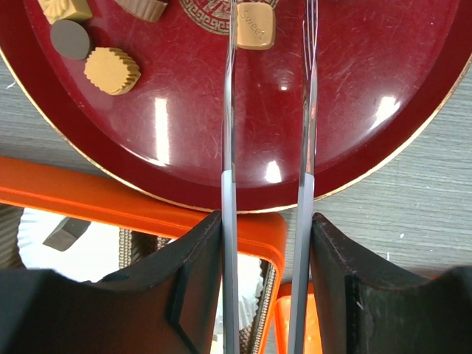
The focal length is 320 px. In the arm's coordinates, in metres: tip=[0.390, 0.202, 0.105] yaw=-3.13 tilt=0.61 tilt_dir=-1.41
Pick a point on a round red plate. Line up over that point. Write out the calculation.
Round red plate: at (398, 46)
Spot straight below the gripper: (279, 174)
Offset right in the picture: about 0.075 m
Offset up in the picture: about 0.086 m
Picture right, in the arm's axes = (cos(yaw), sin(yaw)) = (cos(-3.13), sin(-3.13)) = (-1.000, -0.012)
Picture up, in the arm's axes = (-sin(yaw), cos(yaw)) = (0.012, -1.000)
Move = offset right * picture right + offset up * picture up = 0.075 * (-1.000, -0.012) + 0.086 * (0.012, -1.000) = (-0.074, -0.087) m
Target = tip + move = (0.390, 0.202) + (-0.074, -0.087) = (0.316, 0.115) m
Length of the move = sqrt((-0.074)^2 + (-0.087)^2) = 0.114 m
Lined up before moving (within 0.02 m)? 0.114 >= 0.02, so no
